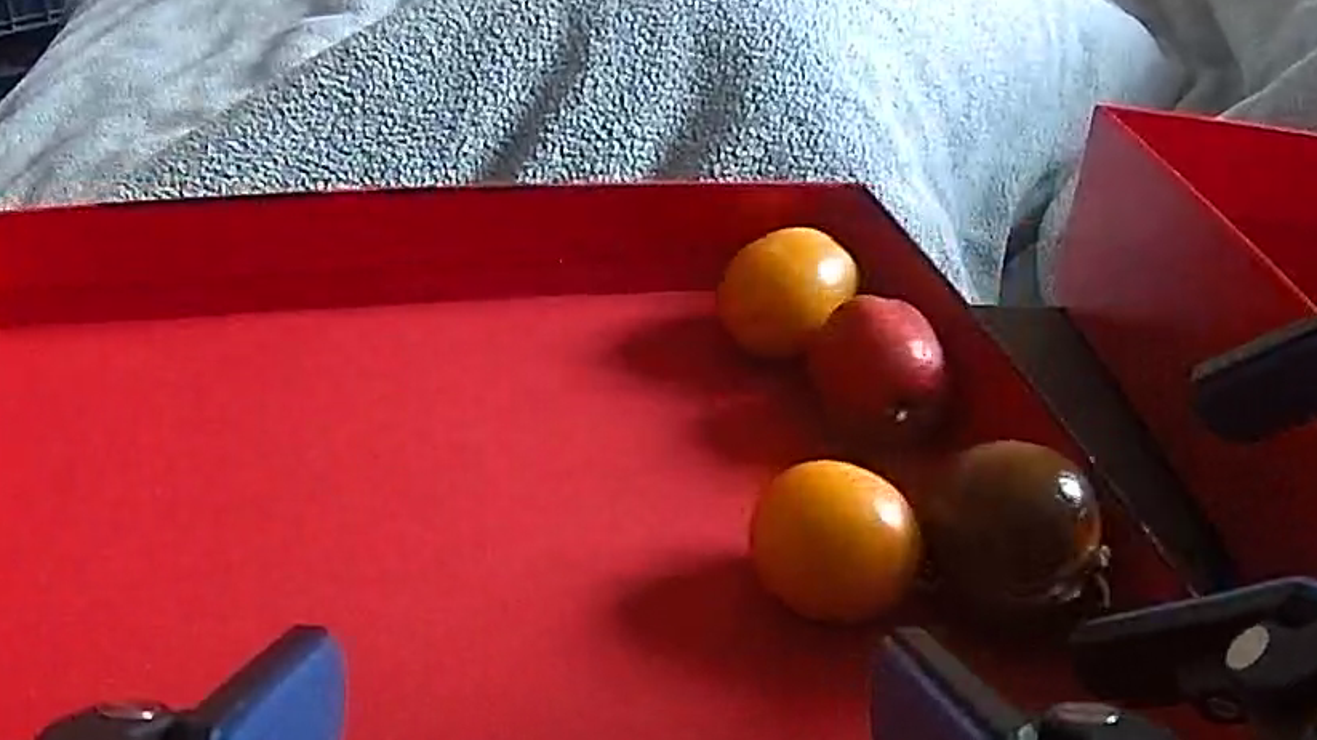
which way must the red fruit at (879,365) travel sideways to end up centred in the photo?
Left

With the red fruit at (879,365) as the fixed target, is the dark tomato at (1018,526) moved down or up in the image?
Up

Is the red fruit at (879,365) too broad to fit between fingers with a 6 cm opening?
No

Would the dark tomato at (1018,526) have to shift to the right or to the left to be centred horizontally in the shot?
Left

